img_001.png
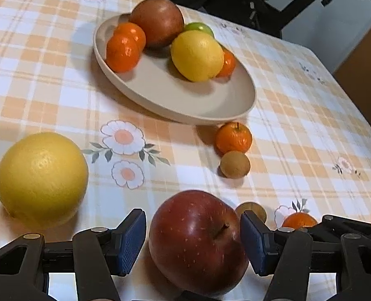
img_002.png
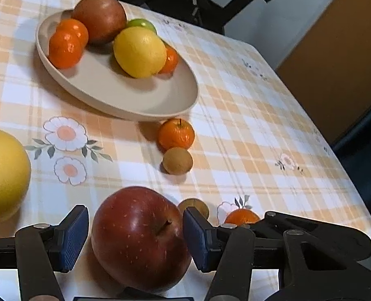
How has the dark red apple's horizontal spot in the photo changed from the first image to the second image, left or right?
left
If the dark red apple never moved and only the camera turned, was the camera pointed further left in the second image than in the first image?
no
